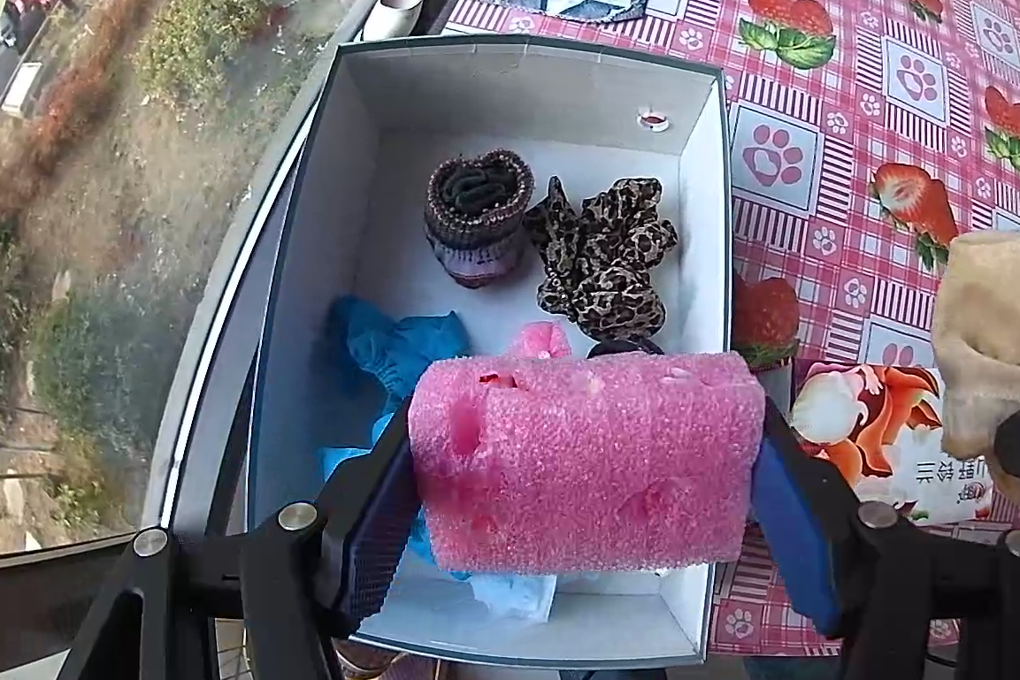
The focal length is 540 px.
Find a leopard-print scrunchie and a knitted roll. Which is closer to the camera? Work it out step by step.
Leopard-print scrunchie: at (604, 255), depth ~ 30.4 cm
Knitted roll: at (478, 216), depth ~ 26.1 cm
Depths: 26.1 < 30.4
Closer to the camera: knitted roll
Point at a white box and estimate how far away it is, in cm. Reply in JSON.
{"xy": [512, 73], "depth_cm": 28.0}
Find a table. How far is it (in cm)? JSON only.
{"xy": [953, 89], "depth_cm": 38.2}
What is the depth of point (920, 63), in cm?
38.5
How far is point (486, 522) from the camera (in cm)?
10.0
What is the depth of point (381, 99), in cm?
29.7
